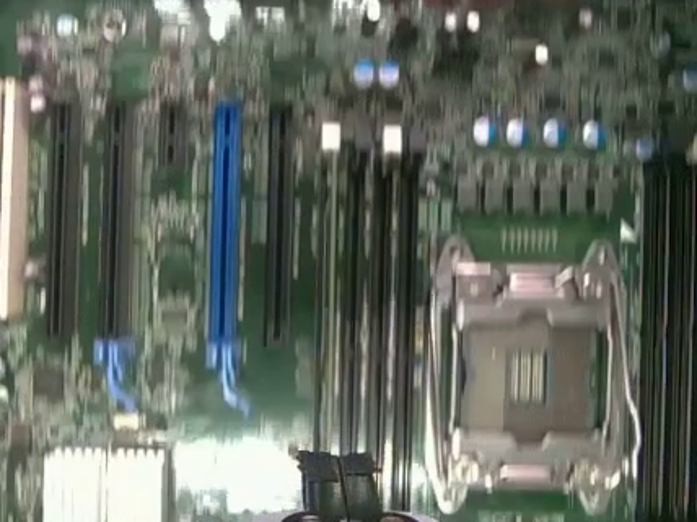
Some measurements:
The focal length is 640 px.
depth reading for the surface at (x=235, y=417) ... 24.4cm
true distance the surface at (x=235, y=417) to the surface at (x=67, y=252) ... 8.9cm
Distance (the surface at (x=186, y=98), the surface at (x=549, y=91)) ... 14.0cm
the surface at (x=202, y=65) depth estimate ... 24.1cm
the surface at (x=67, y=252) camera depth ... 23.7cm
